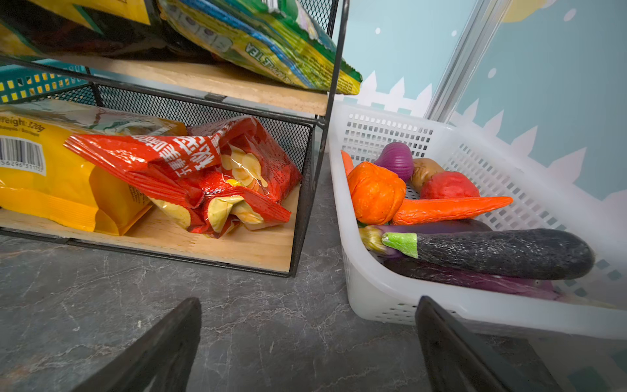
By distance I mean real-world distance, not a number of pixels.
Pixel 122,168 and pixel 465,133 are 48 centimetres apart.
From where the picture was taken, pixel 122,168 is about 13 centimetres away.
Between pixel 563,118 and pixel 329,326, the one lying at greater depth is pixel 563,118.
The actual distance between pixel 329,326 and pixel 563,118 is close to 35 centimetres.
The straight-line distance between pixel 283,81 and pixel 143,211 is 18 centimetres.
